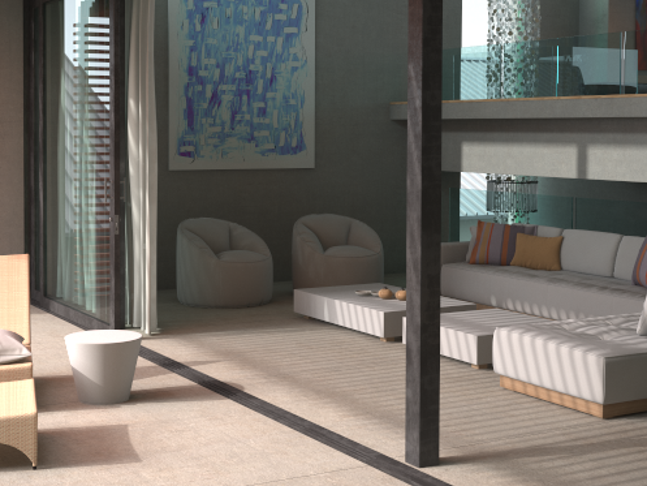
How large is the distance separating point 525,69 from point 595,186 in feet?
7.59

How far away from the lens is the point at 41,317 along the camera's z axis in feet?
33.6

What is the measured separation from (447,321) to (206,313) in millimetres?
2699

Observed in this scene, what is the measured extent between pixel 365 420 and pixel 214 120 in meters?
5.95

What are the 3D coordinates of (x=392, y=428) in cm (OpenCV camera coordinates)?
(38, 102, 649)

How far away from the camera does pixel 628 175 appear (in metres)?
10.4

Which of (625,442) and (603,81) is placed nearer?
(625,442)

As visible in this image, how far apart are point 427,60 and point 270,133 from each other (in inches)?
270

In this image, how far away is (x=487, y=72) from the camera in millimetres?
11882

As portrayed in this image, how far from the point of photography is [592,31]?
14222 mm

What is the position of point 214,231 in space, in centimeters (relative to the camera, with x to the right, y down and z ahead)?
(-106, -12, 1113)

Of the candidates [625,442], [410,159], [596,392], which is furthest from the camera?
[596,392]

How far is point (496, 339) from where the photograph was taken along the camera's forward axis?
742cm

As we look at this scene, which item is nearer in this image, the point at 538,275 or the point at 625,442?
the point at 625,442

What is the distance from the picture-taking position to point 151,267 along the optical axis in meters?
9.30

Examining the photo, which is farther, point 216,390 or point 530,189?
point 530,189

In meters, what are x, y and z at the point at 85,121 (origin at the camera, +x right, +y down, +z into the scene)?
(-1.98, -1.01, 9.49)

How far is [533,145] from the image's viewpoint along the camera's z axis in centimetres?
1147

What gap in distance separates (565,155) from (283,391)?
16.0ft

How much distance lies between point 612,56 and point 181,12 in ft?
14.2

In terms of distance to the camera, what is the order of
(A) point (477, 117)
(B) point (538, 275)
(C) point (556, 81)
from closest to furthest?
(B) point (538, 275) < (C) point (556, 81) < (A) point (477, 117)

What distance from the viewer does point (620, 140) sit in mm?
10439

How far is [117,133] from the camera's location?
8.86m
